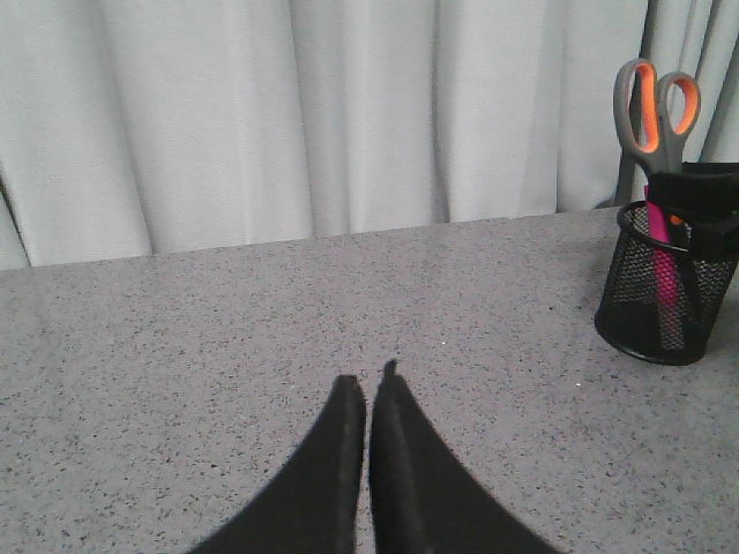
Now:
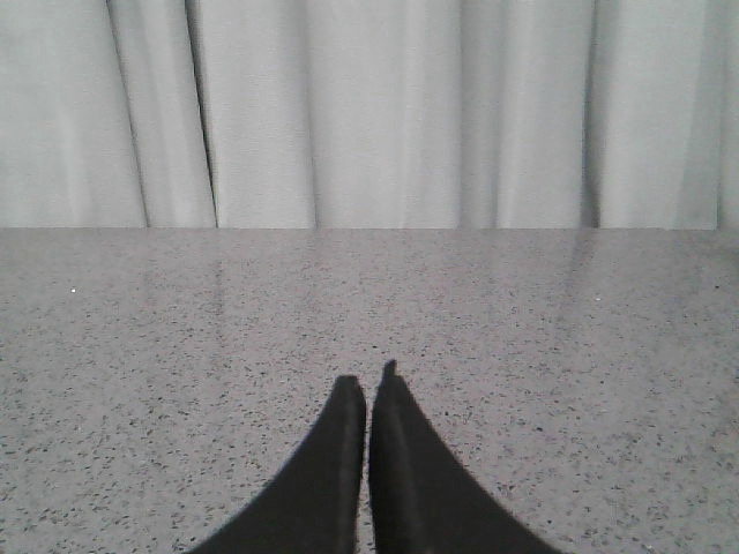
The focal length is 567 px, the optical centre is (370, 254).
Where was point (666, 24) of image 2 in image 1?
[508, 18]
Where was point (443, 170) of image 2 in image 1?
[288, 180]
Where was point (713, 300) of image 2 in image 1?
[546, 328]
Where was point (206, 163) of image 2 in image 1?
out of view
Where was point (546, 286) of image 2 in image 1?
[395, 326]
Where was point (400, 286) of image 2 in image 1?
[244, 347]
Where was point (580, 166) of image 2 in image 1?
[429, 162]
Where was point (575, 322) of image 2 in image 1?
[420, 382]
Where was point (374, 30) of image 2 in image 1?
[190, 26]
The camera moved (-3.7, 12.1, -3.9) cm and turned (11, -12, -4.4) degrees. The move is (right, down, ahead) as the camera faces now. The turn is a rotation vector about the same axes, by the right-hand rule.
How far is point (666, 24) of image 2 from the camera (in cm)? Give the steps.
In image 1: (508, 18)
Lens distortion: small
Corrected for the turn = (508, 18) rotated by (-11, 12, 4.4) degrees = (645, 141)
Parallax in y = 141 - 24 = 117 px
Pixels from centre = 141 - 254 = -113 px
Depth = (focal length * move down - pixels from centre * move ahead) / parallax = (567 * 12.1 - (-113) * (-3.9)) / 117 = (6860.7 - 440.7) / 117 = 6420 / 117 = 54.9 cm
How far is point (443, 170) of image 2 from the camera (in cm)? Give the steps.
In image 1: (288, 180)
Lens distortion: small
Corrected for the turn = (288, 180) rotated by (-11, 12, 4.4) degrees = (409, 288)
Parallax in y = 288 - 170 = 118 px
Pixels from centre = 288 - 254 = 34 px
Depth = (focal length * move down - pixels from centre * move ahead) / parallax = (567 * 12.1 - 34 * (-3.9)) / 118 = (6860.7 - (-132.6)) / 118 = 6993.3 / 118 = 59.3 cm
